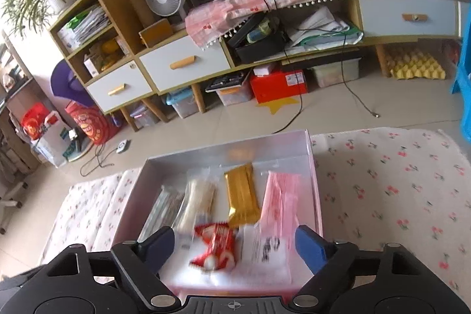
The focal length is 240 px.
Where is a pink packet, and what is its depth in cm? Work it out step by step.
Pixel: (279, 220)
Endpoints: (263, 203), (297, 206)
Size in pixels = sqrt((297 - 263)^2 + (206 - 203)^2) = 34 px
Real size ≈ 3.6 cm
Distance = focal length * real size / size in pixels = 240 * 3.6 / 34 = 25.4 cm
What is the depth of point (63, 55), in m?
0.902
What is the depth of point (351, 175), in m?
0.280
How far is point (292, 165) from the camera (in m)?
0.324
